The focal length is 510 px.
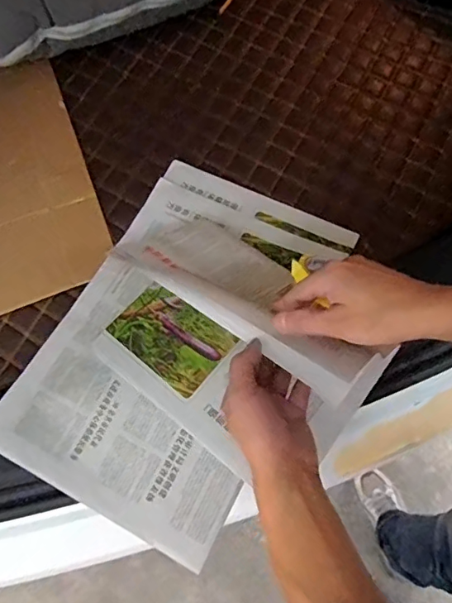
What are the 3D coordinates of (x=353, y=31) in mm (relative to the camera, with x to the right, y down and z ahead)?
(191, -406, 757)

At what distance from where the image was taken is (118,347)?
0.591 meters

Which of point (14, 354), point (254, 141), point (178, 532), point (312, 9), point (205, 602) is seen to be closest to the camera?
point (178, 532)

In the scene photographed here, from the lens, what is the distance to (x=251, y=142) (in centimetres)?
70.4

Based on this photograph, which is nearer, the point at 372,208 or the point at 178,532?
the point at 178,532

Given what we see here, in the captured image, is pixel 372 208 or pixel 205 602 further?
pixel 205 602

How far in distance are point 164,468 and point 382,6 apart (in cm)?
72.5

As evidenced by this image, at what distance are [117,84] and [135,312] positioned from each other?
366 mm

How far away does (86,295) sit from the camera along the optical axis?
0.622 meters

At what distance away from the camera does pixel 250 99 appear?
0.731m

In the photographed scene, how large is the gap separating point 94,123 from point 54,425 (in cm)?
42.4

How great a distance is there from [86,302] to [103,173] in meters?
0.193

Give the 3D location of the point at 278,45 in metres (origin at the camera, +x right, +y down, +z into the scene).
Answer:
(0.078, -0.388, 0.763)

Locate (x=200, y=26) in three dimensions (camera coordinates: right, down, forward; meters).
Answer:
(-0.040, -0.423, 0.776)

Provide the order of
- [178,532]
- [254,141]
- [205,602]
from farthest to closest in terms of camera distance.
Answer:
[205,602]
[254,141]
[178,532]

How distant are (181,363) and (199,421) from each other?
0.221 ft

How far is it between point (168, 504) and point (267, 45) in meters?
0.654

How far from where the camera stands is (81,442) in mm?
555

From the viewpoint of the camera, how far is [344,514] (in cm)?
122.8

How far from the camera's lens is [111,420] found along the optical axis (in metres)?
0.562

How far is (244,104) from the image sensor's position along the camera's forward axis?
0.729 meters

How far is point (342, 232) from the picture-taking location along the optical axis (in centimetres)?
63.9
